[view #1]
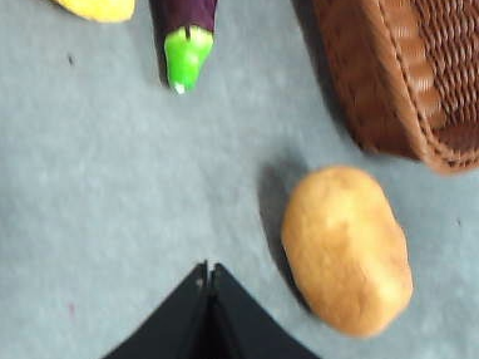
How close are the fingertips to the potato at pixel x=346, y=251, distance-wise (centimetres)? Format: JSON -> {"value_cm": 16.0}
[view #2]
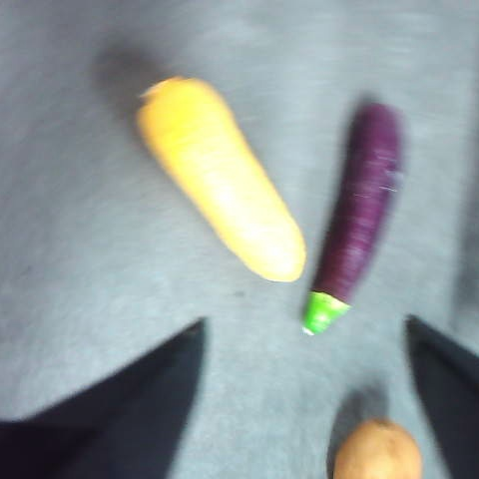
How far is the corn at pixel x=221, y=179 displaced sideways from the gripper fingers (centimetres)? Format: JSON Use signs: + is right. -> {"right_cm": -4.8}
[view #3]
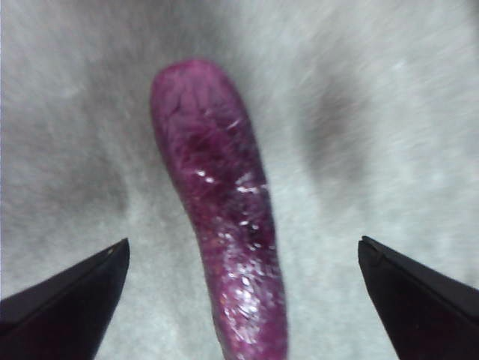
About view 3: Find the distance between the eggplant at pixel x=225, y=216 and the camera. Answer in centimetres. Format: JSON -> {"value_cm": 12.7}
